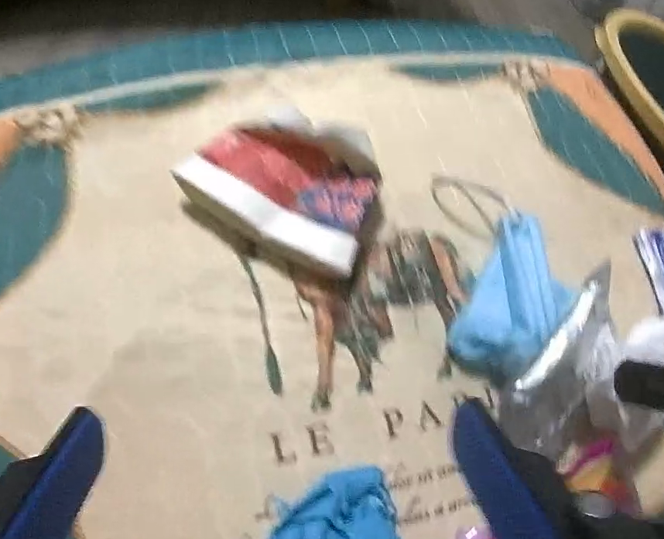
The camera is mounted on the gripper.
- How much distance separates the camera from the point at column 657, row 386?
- 15.1 cm.
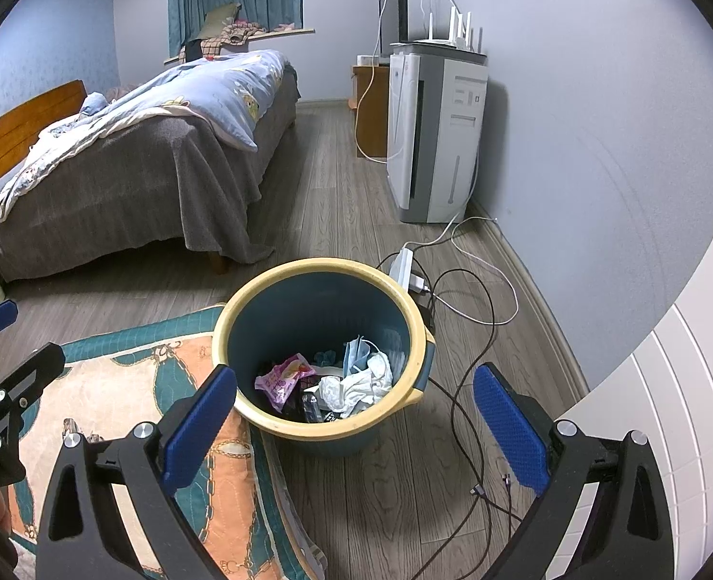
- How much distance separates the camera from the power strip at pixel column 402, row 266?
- 71.7 cm.
